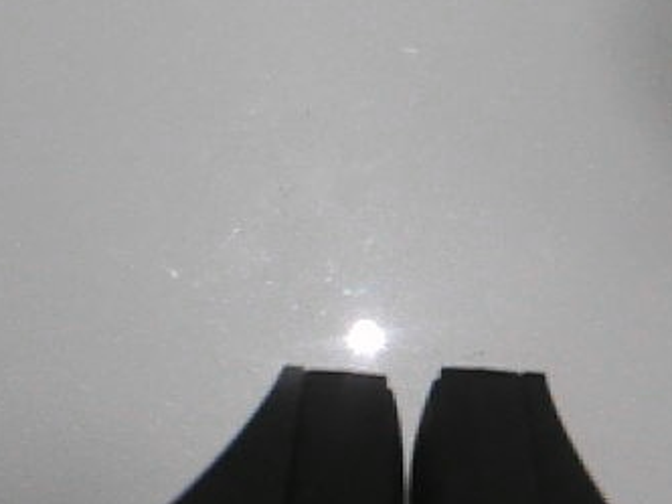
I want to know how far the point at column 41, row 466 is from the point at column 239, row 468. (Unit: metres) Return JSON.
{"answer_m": 0.265}
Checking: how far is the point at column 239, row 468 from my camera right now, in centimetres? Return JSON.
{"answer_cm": 9.4}
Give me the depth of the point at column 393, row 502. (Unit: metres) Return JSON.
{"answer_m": 0.092}
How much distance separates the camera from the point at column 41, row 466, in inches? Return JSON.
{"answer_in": 13.4}
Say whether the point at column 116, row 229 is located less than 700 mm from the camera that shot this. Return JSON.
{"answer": true}
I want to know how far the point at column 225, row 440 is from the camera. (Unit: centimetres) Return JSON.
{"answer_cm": 34.1}
